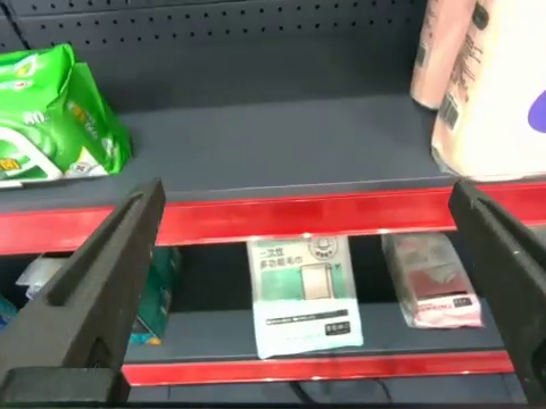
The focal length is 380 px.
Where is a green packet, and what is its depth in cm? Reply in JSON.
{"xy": [21, 125], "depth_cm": 26.7}
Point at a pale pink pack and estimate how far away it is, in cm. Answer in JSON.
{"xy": [540, 115], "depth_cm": 26.9}
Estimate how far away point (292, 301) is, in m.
0.593
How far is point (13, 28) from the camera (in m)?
0.469
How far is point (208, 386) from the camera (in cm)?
86.6
